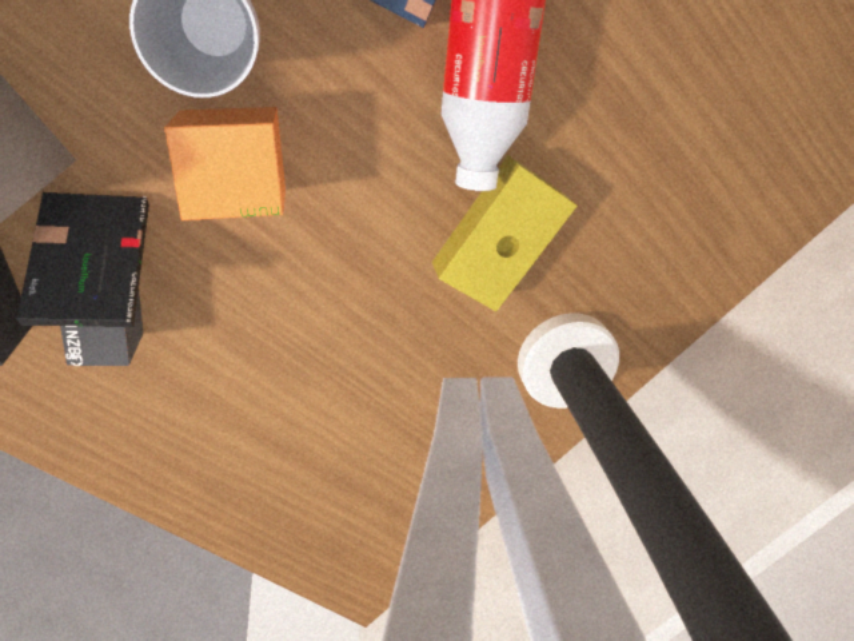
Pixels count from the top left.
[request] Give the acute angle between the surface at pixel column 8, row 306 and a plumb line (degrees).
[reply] 0
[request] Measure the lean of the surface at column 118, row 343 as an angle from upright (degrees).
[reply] 90
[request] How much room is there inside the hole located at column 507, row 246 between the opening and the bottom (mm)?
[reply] 12
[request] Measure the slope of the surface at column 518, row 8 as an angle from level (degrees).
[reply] 11
